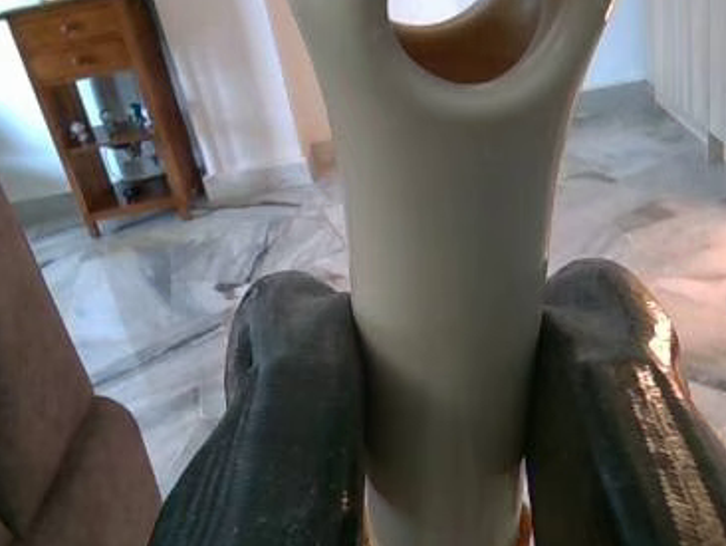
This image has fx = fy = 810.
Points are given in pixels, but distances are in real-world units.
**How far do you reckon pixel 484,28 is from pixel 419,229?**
roughly 2.2 centimeters

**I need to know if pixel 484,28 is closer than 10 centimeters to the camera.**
Yes.

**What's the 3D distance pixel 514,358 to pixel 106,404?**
I'd say 80.5 centimeters.

